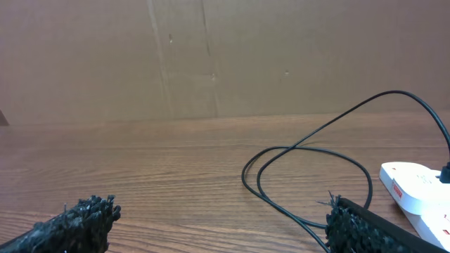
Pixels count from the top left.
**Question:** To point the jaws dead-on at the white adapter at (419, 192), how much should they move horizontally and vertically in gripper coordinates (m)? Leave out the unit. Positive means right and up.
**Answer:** [0.217, -0.101]

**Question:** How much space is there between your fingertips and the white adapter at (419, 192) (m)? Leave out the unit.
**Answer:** 0.271

